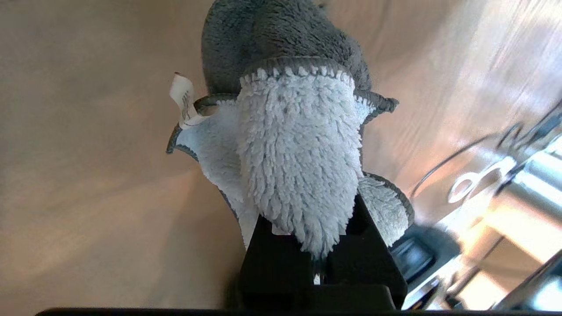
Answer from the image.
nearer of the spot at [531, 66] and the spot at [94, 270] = spot at [94, 270]
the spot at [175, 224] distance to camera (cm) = 45
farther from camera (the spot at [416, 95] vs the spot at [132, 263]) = spot at [416, 95]
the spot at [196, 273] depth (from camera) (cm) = 55
